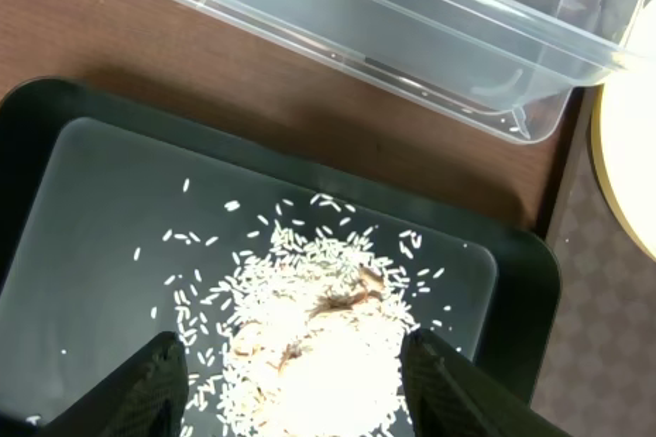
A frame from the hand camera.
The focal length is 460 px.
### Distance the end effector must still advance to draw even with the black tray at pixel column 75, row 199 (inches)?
Approximately 5.6 in.

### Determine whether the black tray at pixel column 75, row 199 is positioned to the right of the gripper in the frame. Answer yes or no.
No.

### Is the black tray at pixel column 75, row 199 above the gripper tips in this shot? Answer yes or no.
Yes.

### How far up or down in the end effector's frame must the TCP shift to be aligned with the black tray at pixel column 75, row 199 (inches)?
Down 1.4 in.

